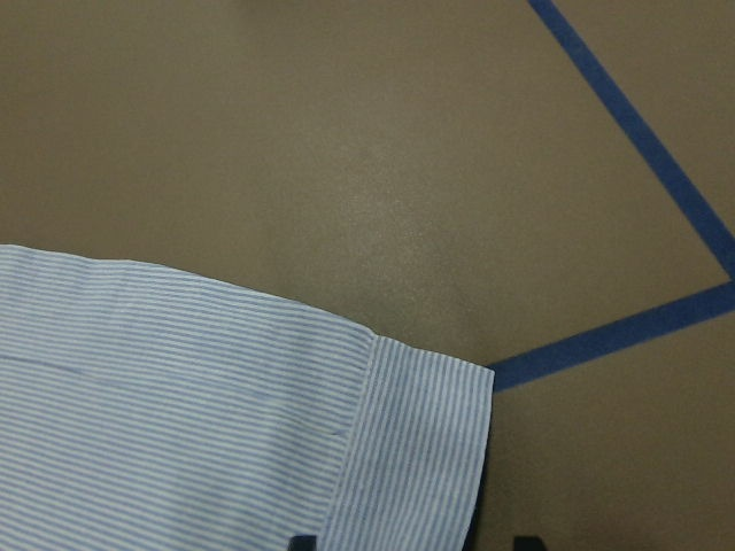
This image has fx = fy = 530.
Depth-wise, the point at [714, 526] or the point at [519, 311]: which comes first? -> the point at [714, 526]
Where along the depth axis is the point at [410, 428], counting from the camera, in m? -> 0.180m
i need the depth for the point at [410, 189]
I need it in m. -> 0.228m
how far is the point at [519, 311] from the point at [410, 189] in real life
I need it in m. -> 0.071m
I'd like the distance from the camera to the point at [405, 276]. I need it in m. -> 0.209m
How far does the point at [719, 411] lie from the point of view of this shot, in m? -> 0.166m
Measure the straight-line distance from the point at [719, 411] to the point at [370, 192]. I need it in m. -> 0.150m
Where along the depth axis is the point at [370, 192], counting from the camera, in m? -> 0.231m
